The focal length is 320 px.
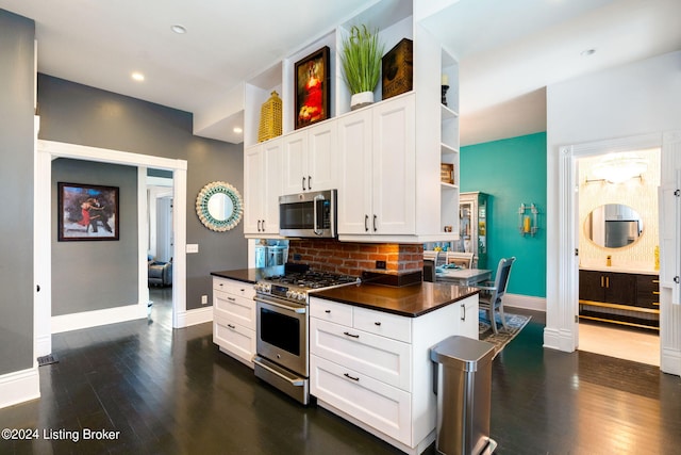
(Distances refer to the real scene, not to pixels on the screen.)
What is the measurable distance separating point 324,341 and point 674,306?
344cm

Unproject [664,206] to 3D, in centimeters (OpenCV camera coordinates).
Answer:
(306, -20, 304)

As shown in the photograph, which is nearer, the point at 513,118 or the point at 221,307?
the point at 221,307

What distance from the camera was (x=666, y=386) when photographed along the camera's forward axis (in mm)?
2891

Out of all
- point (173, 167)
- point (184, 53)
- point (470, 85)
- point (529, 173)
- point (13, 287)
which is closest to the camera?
point (13, 287)

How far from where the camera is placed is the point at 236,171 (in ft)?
17.4

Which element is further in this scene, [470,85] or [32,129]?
[470,85]

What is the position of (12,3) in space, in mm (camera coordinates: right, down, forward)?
(-2561, -1743, 2510)

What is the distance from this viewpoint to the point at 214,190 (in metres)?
5.01

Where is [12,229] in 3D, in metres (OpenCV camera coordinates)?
(-2.67, 0.02, 2.62)

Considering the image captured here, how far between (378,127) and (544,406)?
8.40ft

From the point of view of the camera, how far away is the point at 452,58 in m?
2.75

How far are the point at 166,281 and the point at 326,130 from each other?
655cm

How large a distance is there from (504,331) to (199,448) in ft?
12.8

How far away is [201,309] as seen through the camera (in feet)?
16.0

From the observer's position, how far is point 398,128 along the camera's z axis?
2.42 m

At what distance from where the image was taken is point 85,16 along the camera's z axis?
267cm

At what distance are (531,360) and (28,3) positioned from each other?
5582 millimetres

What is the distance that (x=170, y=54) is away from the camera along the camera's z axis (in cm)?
326

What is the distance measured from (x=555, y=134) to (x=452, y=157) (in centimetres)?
192

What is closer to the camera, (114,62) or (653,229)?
(114,62)

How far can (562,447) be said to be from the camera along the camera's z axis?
6.77ft

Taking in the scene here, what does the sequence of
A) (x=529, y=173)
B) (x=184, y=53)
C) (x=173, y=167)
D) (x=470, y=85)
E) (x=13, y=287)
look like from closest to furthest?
1. (x=13, y=287)
2. (x=184, y=53)
3. (x=470, y=85)
4. (x=173, y=167)
5. (x=529, y=173)
